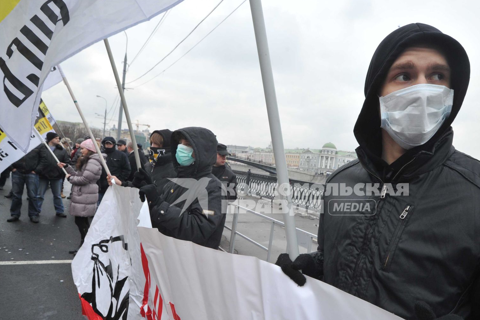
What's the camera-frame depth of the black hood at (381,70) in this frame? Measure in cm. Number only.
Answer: 93.4
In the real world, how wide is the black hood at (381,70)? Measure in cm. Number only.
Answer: 23.5
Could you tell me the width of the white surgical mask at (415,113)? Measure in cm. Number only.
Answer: 17.8
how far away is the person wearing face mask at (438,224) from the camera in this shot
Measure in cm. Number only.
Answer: 78.0
